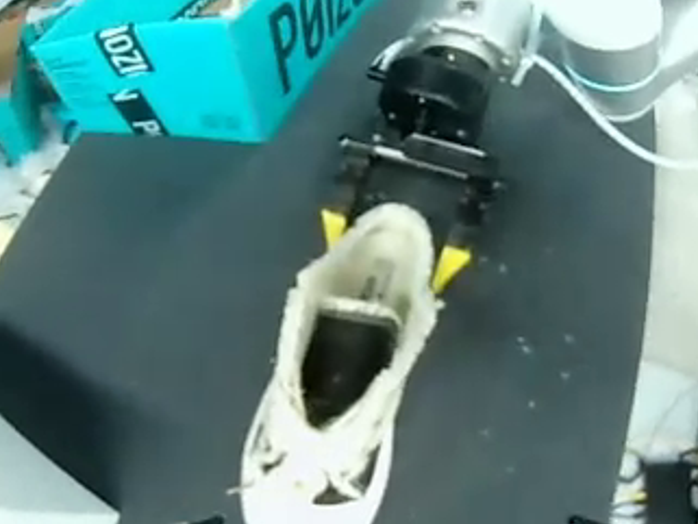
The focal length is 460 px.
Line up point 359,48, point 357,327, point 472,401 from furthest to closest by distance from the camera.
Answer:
point 359,48
point 472,401
point 357,327

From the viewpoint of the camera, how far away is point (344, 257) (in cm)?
32.8

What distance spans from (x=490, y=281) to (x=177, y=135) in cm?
37.2

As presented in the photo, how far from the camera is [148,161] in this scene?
47.8cm

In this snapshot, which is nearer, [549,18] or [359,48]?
[549,18]

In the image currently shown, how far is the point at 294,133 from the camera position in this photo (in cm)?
47.1

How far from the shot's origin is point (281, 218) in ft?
1.37

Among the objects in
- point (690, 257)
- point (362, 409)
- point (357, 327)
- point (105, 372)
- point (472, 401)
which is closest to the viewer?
point (362, 409)

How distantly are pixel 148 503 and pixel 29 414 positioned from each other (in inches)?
6.54

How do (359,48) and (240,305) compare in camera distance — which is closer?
(240,305)

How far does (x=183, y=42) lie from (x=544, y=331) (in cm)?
39.6

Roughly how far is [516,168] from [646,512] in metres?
0.85

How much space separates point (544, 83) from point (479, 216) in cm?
27.9

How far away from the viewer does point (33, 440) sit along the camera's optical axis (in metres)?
0.34

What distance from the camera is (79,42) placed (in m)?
0.38

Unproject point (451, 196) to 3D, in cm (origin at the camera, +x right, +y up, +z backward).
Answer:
(9.2, 6.2, -41.4)

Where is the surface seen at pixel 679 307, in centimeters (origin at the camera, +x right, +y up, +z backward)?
(96.1, -8.3, -109.7)

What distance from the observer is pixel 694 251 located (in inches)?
46.92

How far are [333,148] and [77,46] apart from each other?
0.30 meters

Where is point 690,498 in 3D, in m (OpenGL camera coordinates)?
(0.783, -0.500, -0.731)

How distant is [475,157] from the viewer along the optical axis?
33.5cm

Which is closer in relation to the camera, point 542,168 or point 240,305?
point 240,305

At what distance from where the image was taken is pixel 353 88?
501mm
